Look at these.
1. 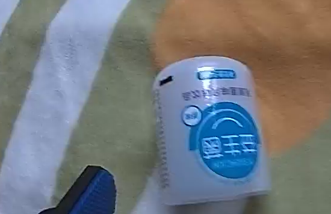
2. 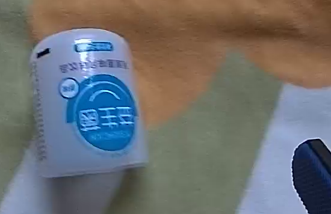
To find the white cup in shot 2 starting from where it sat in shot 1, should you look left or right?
left
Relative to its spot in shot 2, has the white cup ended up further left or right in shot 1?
right
